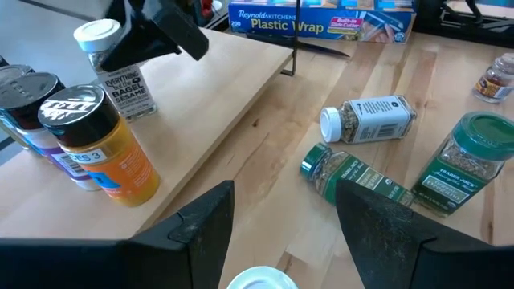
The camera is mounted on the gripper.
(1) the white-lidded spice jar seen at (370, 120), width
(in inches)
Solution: 2.1 inches or so.
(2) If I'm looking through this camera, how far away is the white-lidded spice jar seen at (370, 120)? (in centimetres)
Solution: Around 30.9 centimetres.
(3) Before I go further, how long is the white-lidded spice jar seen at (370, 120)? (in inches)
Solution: I'd say 4.5 inches.
